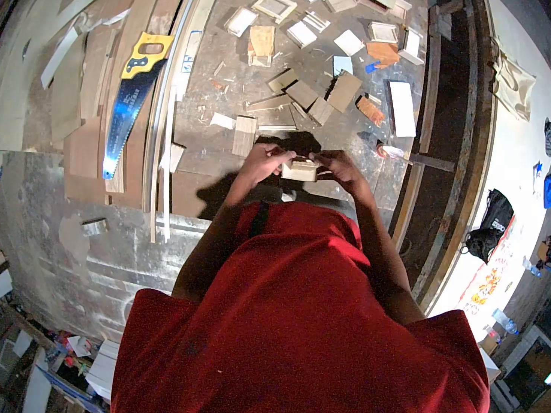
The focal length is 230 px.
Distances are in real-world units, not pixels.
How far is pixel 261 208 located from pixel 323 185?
0.21 metres

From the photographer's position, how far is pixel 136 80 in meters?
0.43

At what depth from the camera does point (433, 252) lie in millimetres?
936

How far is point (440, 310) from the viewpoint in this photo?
0.84 meters

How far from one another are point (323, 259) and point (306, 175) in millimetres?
243

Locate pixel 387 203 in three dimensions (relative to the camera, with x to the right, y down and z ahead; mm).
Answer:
(340, -11, 647)

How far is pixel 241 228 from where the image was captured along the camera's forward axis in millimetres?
415

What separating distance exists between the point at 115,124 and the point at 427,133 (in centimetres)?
147.5

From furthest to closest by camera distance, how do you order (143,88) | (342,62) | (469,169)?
1. (469,169)
2. (342,62)
3. (143,88)

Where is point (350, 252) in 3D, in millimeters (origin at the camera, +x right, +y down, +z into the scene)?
(132, 80, 389)

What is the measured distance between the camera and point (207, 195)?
23.71 inches

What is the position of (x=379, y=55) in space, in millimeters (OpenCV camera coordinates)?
(292, -436, 509)

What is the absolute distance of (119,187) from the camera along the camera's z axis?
507mm

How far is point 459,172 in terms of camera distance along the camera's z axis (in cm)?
81.8

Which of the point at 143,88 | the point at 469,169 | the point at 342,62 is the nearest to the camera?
the point at 143,88

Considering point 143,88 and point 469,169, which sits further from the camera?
point 469,169

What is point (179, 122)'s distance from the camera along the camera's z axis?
21.31 inches

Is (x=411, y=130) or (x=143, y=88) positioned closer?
(x=143, y=88)

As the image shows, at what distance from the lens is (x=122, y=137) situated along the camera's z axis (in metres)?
0.47

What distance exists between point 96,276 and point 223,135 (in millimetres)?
1443

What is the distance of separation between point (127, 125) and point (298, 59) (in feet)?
1.53

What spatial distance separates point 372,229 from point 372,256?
52 mm
